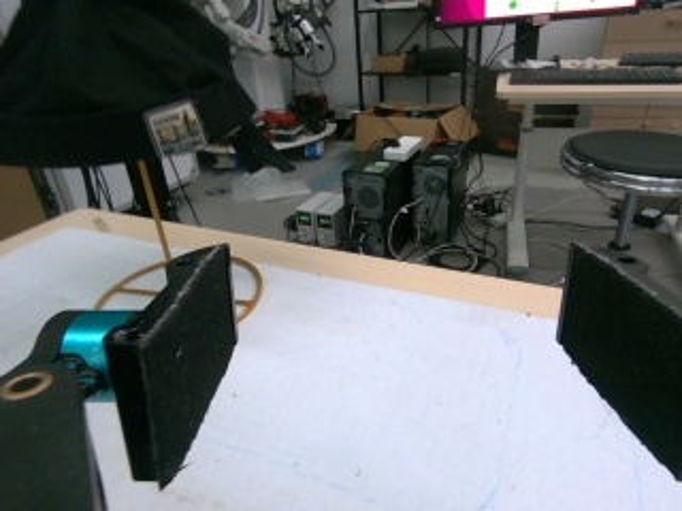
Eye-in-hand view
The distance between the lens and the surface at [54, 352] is 74 millimeters.
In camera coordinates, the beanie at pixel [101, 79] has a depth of 285 millimeters.
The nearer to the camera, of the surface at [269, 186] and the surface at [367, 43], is the surface at [269, 186].
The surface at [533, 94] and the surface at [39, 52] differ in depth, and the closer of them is the surface at [39, 52].
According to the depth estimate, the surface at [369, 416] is 311 millimeters from the camera.
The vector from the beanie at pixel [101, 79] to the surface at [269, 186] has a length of 2310 millimeters.
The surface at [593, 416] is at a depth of 297 millimeters.
